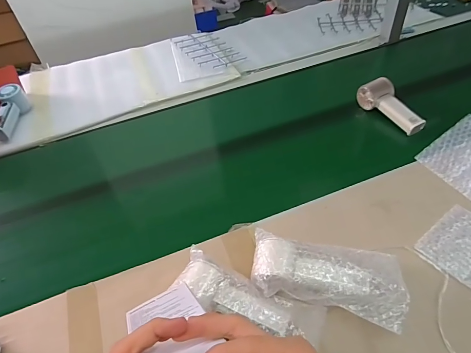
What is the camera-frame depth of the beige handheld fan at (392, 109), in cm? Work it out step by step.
Opposite edges: (366, 83), (412, 134)
Physical size across the view ≈ 14.9 cm
Apparent size = √((412 − 366)² + (134 − 83)²) = 69 px
Focal length ≈ 330 px
Distance = focal length × physical size ÷ apparent size = 330 × 14.9 ÷ 69 = 71.3 cm
